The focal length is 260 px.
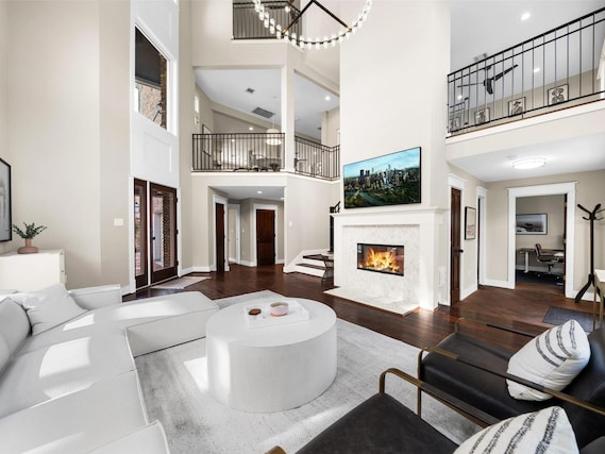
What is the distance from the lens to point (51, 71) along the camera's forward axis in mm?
4110

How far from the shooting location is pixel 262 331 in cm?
205

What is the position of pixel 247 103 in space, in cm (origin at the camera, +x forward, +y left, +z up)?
(873, 183, 417)

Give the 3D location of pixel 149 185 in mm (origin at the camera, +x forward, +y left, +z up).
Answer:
(5335, 3064, 840)

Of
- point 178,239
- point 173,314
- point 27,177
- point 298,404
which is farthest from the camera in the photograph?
point 178,239

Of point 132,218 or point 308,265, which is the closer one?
point 132,218

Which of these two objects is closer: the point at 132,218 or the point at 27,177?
the point at 27,177

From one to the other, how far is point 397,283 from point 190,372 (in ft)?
10.7

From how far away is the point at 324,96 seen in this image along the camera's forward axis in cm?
805

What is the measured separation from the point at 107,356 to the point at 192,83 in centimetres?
686

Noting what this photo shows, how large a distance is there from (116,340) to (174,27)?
6.96 meters

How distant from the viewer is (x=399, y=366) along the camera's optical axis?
2.27 metres

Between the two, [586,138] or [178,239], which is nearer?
[586,138]

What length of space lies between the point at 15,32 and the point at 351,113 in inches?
206

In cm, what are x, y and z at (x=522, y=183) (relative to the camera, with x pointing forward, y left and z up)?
(488, -442, 88)

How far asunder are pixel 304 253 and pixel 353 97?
13.7ft

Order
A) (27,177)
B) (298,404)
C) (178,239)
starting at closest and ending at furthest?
(298,404), (27,177), (178,239)

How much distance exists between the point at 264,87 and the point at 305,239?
4724 mm

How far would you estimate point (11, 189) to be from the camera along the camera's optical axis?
3900 millimetres

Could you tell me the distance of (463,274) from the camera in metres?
4.50

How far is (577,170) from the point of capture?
4260 mm

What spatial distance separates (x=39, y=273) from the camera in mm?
3421

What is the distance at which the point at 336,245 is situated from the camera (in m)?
5.23
